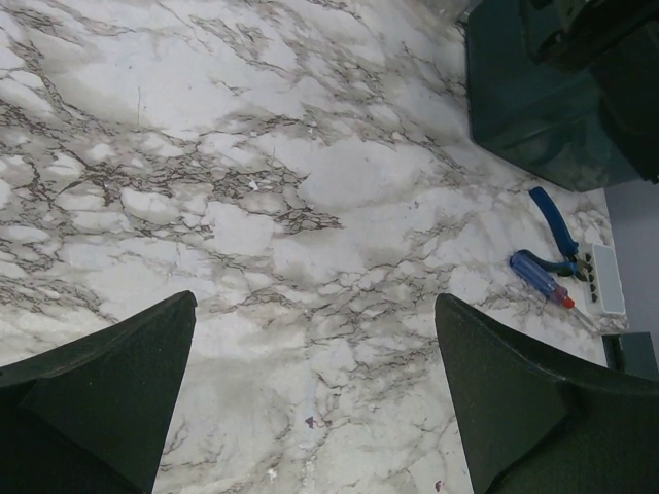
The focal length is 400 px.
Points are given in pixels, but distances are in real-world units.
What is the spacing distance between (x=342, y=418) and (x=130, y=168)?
0.835 ft

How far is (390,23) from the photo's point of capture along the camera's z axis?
1.574 feet

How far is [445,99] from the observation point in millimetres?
504

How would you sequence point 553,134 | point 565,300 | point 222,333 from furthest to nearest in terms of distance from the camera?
point 565,300, point 553,134, point 222,333

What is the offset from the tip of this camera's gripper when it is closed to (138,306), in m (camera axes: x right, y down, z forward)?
(-0.124, 0.018, 0.121)

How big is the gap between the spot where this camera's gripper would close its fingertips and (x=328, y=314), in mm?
202

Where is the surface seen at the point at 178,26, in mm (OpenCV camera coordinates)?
(-127, -186, 329)

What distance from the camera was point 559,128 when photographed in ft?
1.49

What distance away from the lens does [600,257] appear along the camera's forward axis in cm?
60.1

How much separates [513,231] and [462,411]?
0.46 meters

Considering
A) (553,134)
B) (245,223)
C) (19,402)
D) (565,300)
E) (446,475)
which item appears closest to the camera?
(19,402)

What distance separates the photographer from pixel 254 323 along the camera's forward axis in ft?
1.02

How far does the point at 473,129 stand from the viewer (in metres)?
0.51

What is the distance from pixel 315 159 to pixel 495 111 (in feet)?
0.82

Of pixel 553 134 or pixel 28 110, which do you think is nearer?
pixel 28 110

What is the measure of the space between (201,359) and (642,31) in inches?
13.07

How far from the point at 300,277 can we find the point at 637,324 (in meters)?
0.62

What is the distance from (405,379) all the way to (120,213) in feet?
0.91

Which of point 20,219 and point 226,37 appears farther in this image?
point 226,37

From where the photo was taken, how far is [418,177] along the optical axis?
0.45 metres

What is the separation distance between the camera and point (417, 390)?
0.38 m

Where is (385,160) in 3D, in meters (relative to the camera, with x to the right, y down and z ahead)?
(0.055, -0.097, 0.425)

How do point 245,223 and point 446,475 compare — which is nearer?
point 245,223

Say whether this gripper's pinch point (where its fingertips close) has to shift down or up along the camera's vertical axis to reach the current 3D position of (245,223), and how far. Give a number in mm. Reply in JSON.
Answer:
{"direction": "up", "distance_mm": 41}

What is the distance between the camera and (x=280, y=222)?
342mm

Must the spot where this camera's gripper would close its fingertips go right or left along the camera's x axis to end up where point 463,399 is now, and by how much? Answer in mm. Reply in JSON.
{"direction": "right", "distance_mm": 45}

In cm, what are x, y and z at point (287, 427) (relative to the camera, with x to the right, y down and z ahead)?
(-3.5, 13.5, 30.8)
